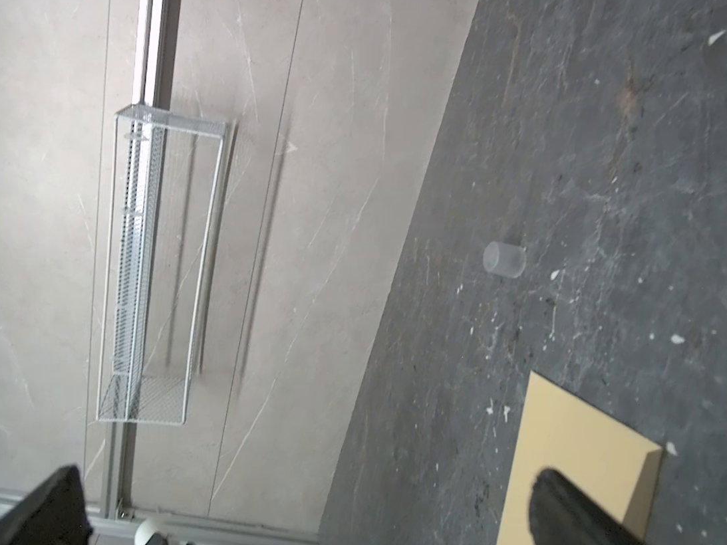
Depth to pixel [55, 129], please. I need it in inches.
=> 23.1 in.
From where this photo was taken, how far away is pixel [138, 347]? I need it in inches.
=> 26.4 in.
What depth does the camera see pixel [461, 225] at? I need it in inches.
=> 20.3 in.
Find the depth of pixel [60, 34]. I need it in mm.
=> 539 mm.
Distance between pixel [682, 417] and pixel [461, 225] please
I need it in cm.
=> 29.6 cm.
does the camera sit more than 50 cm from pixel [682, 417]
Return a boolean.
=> False
